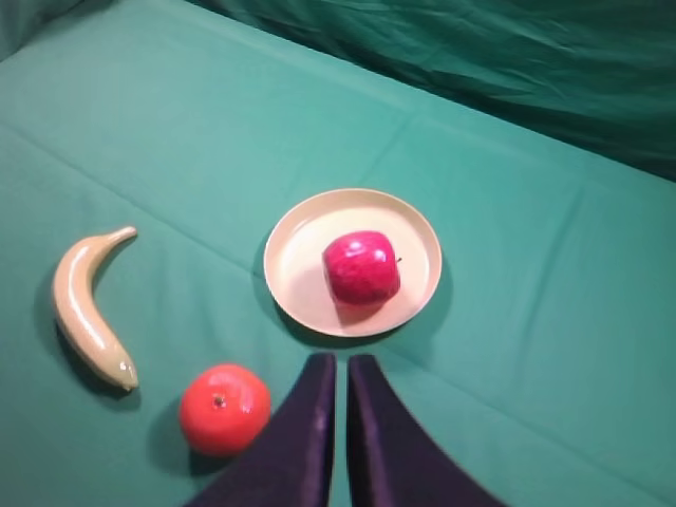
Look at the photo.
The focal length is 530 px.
In a largest-first ranking, would it be wrong to place the plate at (334, 213) ahead of the apple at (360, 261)? Answer: no
Would the apple fit inside a box that only just holds the plate at (334, 213)? Answer: yes
